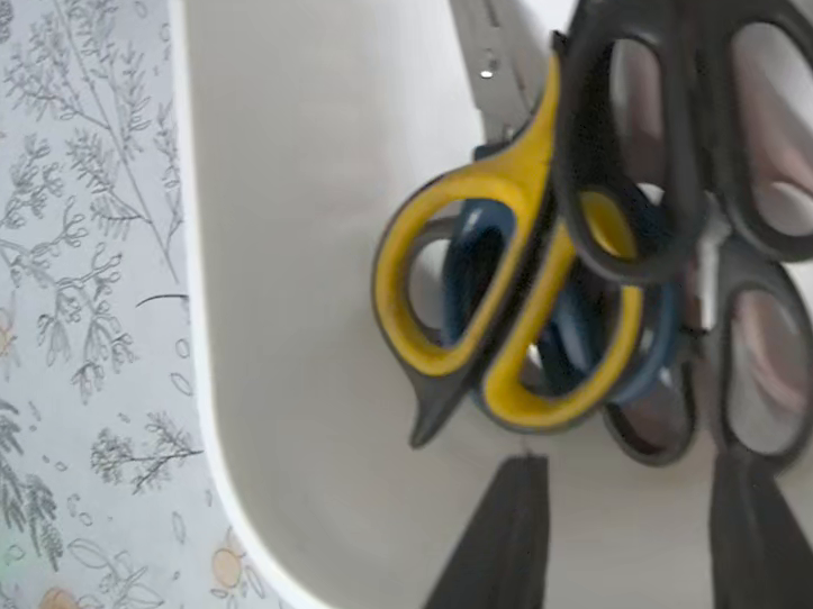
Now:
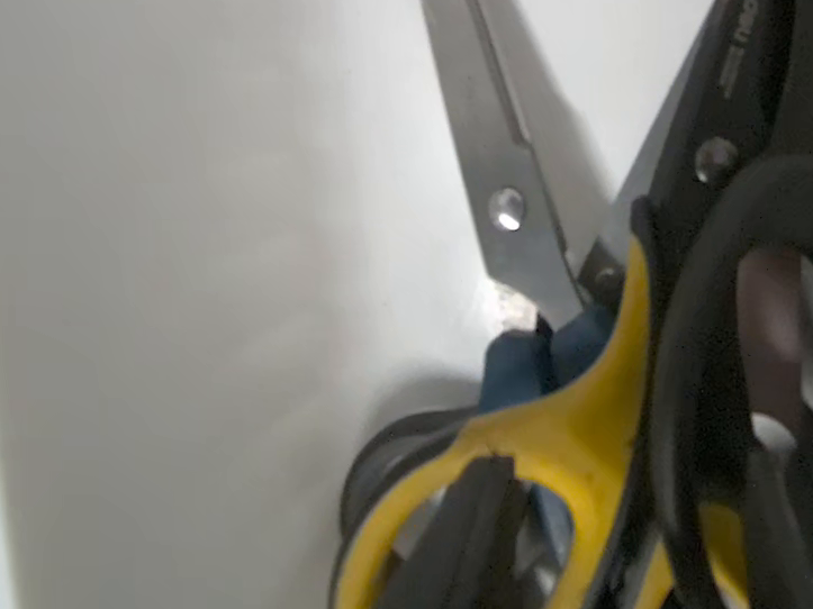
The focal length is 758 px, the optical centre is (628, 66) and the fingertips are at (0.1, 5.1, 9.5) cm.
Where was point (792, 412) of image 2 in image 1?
[659, 175]
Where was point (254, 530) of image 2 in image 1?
[327, 280]
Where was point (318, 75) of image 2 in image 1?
[374, 8]
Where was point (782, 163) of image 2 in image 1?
out of view
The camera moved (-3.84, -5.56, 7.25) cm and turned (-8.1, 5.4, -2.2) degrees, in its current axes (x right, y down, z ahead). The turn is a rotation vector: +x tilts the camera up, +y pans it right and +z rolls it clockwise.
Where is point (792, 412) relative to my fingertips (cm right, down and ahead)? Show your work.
Same point in image 1: (659, 175)
Lens distortion: small
With the camera's turn undone = (659, 175) rotated by (8.1, -5.4, 2.2) degrees = (585, 67)
Parallax in y = 67 − 412 = -345 px
Pixels from centre = 67 − 66 = 1 px
Depth = (focal length × move down − pixels from centre × move ahead) ÷ parallax = (758 × (-5.56) − 1 × 7.25) ÷ (-345) = (-4214.48 − 7.25) ÷ (-345) = -4221.73 ÷ (-345) = 12.2 cm
Right of the camera ≈ 2.6 cm
Down from the camera ≈ 5.2 cm
From the fingertips = (right, down, depth) − fingertips = (2.6, 5.2, 12.2) − (0.1, 5.1, 9.5) = (2.5, 0.1, 2.7) cm
Between the fingers? no
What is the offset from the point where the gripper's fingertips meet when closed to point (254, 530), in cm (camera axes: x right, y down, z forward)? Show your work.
Same point in image 1: (327, 280)
Lens distortion: small
With the camera's turn undone = (327, 280) rotated by (8.1, -5.4, 2.2) degrees = (245, 162)
Parallax in y = 162 − 530 = -368 px
Pixels from centre = 162 − 66 = 96 px
Depth = (focal length × move down − pixels from centre × move ahead) ÷ parallax = (758 × (-5.56) − 96 × 7.25) ÷ (-368) = (-4214.48 − 696) ÷ (-368) = -4910.48 ÷ (-368) = 13.3 cm
Right of the camera ≈ -6.6 cm
Down from the camera ≈ 7.6 cm
From the fingertips = (right, down, depth) − fingertips = (-6.6, 7.6, 13.3) − (0.1, 5.1, 9.5) = (-6.7, 2.5, 3.8) cm
Between the fingers? no
